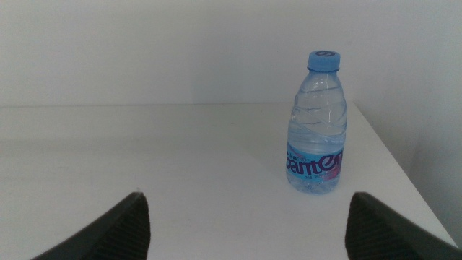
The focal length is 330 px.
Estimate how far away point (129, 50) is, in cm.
59.5
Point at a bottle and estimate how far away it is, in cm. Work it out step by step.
Position in the image: (316, 132)
Edges: (310, 193), (325, 50)
Span in pixels = sqrt((325 - 310)^2 + (193 - 50)^2) = 144 px
True span: about 16.6 cm
Distance from the camera = focal length * true span / span in pixels = 330 * 16.6 / 144 = 38.0 cm
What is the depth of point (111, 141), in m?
0.527
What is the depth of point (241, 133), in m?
0.540
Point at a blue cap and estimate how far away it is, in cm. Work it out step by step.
Position in the image: (325, 58)
Edges: (308, 61), (339, 61)
Span in pixels = 339 - 308 = 31 px
True span: about 3.1 cm
Distance from the camera = focal length * true span / span in pixels = 330 * 3.1 / 31 = 33.0 cm
